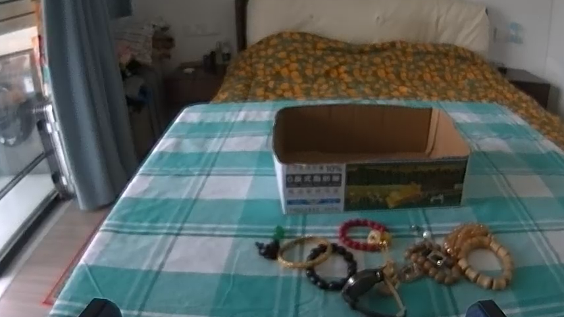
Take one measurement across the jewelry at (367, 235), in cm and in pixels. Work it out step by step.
Actual span ≈ 6.6 cm
Endpoints: (338, 235), (389, 235)
Apparent span = 389 − 338 = 51 px
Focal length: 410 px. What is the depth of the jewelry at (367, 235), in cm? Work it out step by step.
Depth = focal length × actual span / apparent span = 410 × 6.6 / 51 = 53.1 cm
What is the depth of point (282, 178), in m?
0.552
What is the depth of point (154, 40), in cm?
243.1
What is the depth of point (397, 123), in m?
0.718
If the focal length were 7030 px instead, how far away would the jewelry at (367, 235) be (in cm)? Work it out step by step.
Depth = focal length × actual span / apparent span = 7030 × 6.6 / 51 = 909.8 cm
